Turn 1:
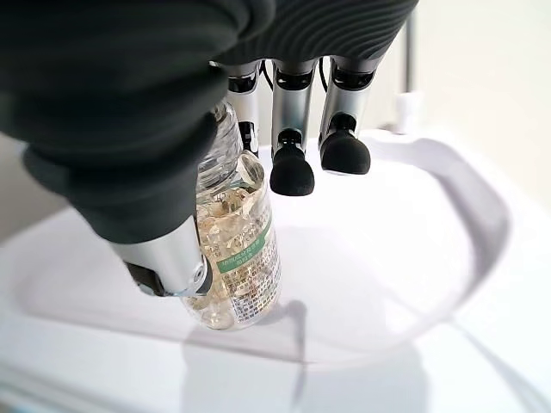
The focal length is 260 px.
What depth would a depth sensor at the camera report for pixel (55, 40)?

Its depth is about 0.03 m.

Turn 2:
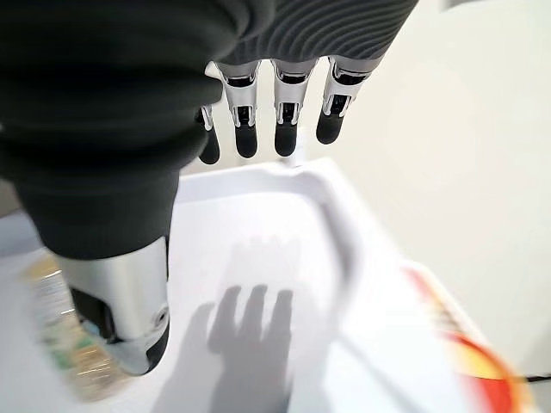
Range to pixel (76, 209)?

0.05 m or so.

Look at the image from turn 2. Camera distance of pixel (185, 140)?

I'd estimate 0.05 m.

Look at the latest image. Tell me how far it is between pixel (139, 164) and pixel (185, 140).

Somewhere around 0.01 m.

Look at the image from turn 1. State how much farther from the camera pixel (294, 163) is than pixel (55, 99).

0.08 m more distance.

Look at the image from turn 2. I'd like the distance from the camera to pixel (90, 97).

The camera is 0.04 m from pixel (90, 97).

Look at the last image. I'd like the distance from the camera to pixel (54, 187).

Around 0.04 m.

